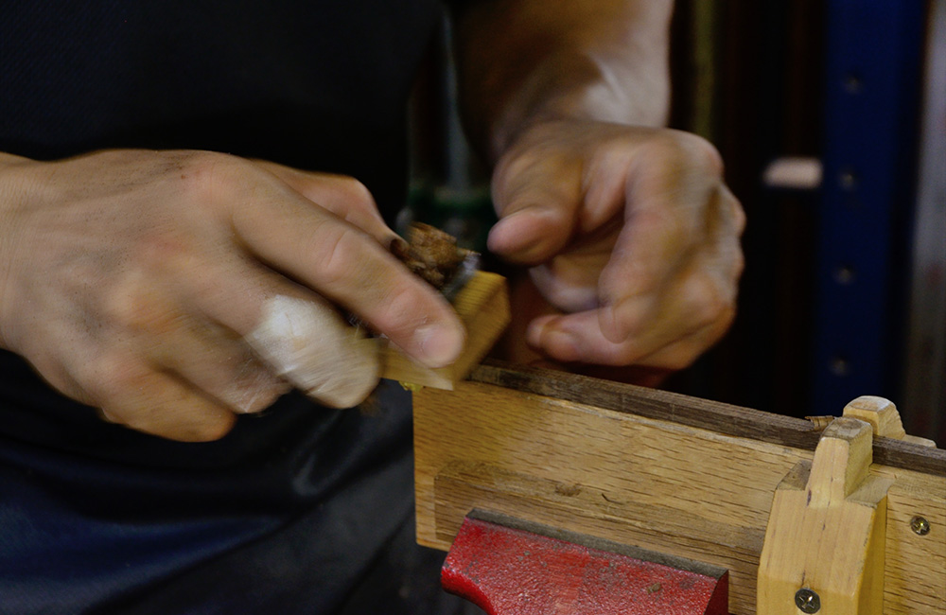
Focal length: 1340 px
What distance separates the wooden clamp block at [827, 531] from the camera, in cm?
It's about 45.0 cm away.
What distance separates the wooden workpiece at [480, 335] from the camera, in cm?
It's about 52.7 cm away.
What distance separates the red painted metal at [571, 577] from the camera, in cm?
It's about 50.8 cm away.
What distance separates point [438, 421] from the camera, in cm?
It's about 55.8 cm away.
What distance separates point [378, 353] from the camera, in cm?
It's about 50.4 cm away.
What distance separates point [234, 237] from the camera, in cm?
It's about 47.5 cm away.
What distance is there between the wooden workpiece at [480, 335] and the red painted metal at [571, 577], in cm?
About 9.9 cm apart.
Guess how far point [225, 135] is from the lens. (Unit: cm)
Looks like 71.6 cm.
